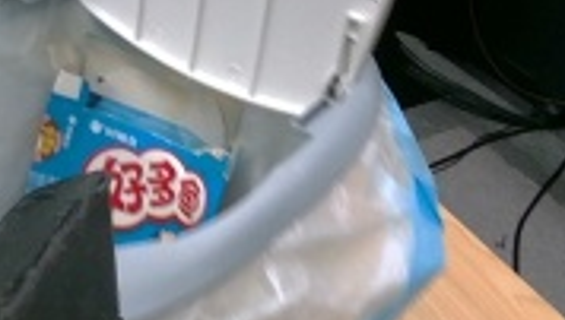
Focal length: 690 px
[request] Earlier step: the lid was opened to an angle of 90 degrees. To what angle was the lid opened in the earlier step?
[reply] The lid was opened to 90 degrees.
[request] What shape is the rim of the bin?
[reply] The rim is curved and rounded.
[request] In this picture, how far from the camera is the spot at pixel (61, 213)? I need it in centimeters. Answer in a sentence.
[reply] The camera sees the spot at pixel (61, 213) at a depth of 8.5 cm.
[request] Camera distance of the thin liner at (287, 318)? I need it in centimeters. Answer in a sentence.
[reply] In camera coordinates, the thin liner at (287, 318) has a depth of 20.4 cm.
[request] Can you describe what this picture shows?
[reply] A bin with a plastic liner and a raised white lid stands on a wooden surface, with a blue box with Chinese writing inside it and dark cables in the background.
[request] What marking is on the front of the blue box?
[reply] It has large red Chinese characters outlined in white.
